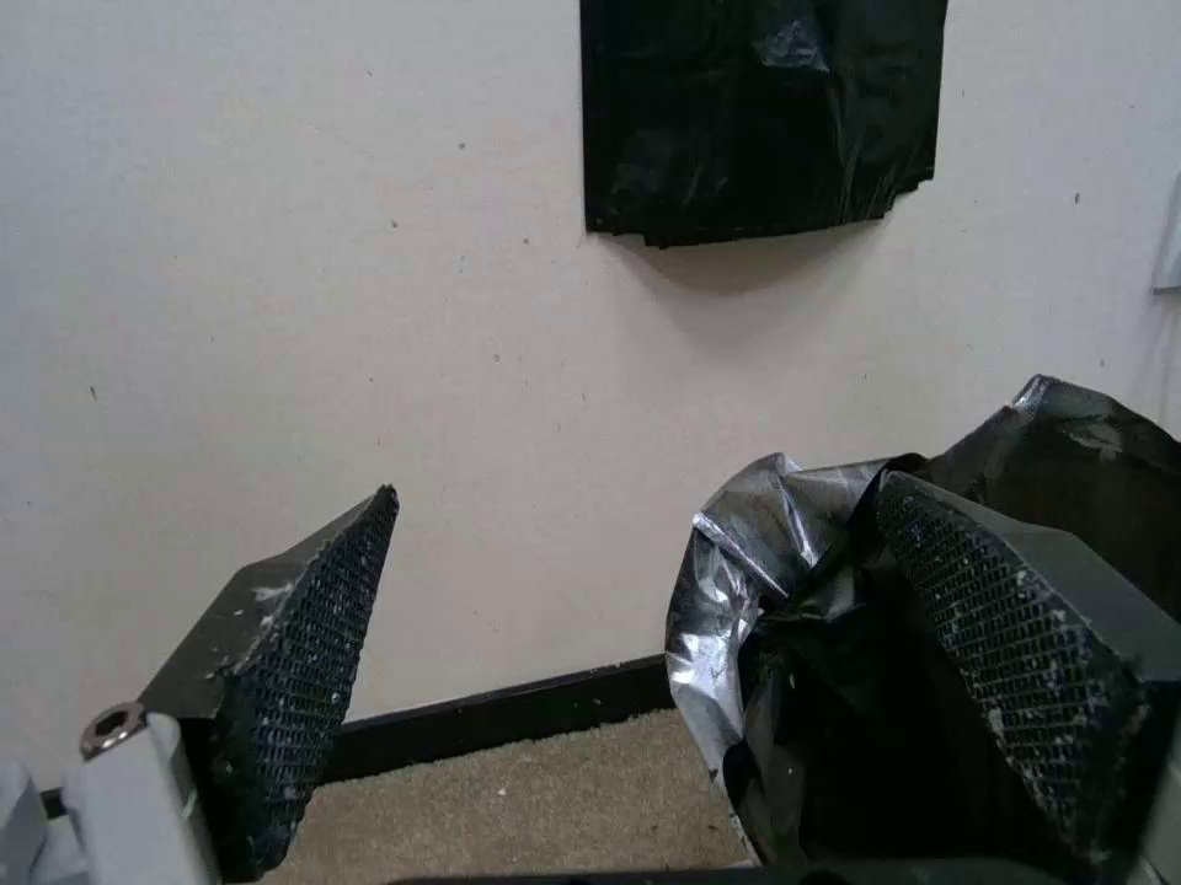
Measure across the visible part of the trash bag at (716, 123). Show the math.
Real size ≈ 31.1 cm
Endpoints: (583, 123), (936, 123)
Size in pixels = 936 - 583 = 353 px
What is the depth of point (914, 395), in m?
0.606
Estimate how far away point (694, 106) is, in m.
0.467
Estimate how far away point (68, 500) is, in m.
0.518
